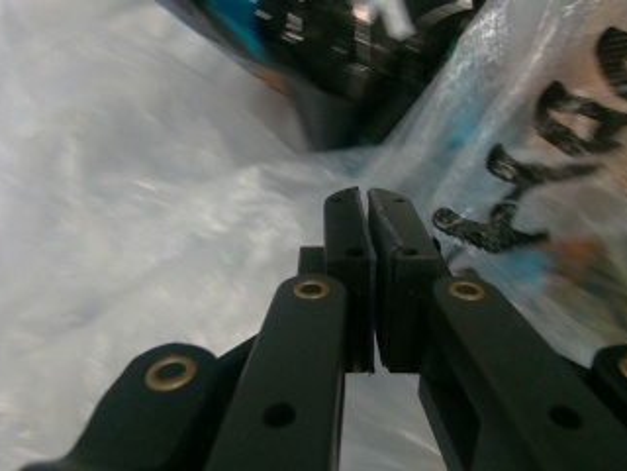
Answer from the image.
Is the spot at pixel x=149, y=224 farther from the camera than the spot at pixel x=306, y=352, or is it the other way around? the spot at pixel x=149, y=224
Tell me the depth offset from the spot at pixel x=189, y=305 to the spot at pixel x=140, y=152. 2.3 centimeters
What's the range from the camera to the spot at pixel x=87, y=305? 14.4 centimeters
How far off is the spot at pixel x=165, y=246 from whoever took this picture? 15.6 centimeters
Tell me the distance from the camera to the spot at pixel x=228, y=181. 17.0 centimeters
